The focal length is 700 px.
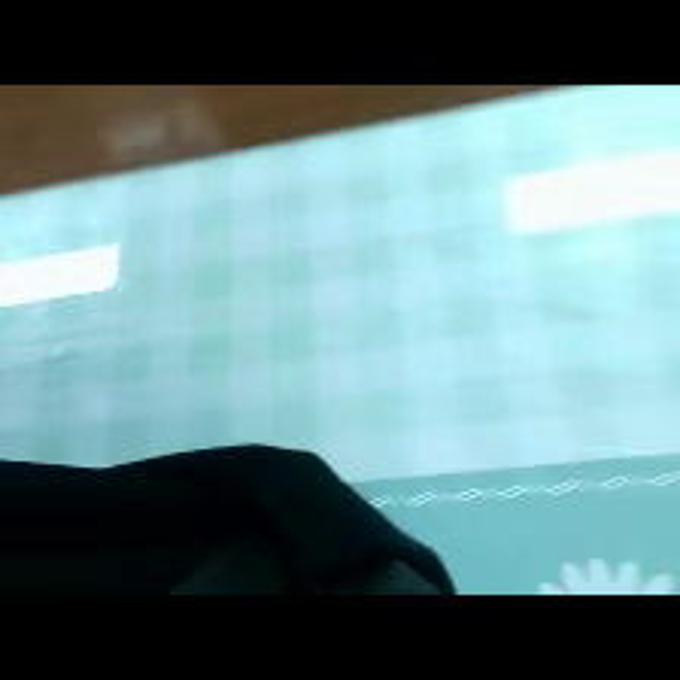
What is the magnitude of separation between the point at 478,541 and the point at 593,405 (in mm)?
144

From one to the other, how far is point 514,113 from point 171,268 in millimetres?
367

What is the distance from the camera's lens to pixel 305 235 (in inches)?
26.38

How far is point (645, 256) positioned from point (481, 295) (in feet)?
0.453

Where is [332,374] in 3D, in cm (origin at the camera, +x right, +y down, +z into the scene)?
(3.3, -0.3, 61.7)

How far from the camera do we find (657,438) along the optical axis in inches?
20.93

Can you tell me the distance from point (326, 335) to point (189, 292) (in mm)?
143

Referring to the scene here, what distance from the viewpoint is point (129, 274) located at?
692mm

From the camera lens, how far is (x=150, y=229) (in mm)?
708

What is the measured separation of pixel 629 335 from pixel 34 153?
599 millimetres

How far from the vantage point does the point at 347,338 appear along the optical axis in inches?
24.61

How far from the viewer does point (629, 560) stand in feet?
1.639

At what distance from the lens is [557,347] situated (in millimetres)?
580

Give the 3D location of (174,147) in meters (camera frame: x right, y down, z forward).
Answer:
(-0.126, -0.241, 0.728)

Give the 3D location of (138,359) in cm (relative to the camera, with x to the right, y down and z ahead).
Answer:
(-14.8, -1.7, 65.5)

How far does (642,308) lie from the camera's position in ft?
1.887

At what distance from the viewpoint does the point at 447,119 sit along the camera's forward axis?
0.691 meters

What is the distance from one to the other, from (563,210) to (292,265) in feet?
0.816
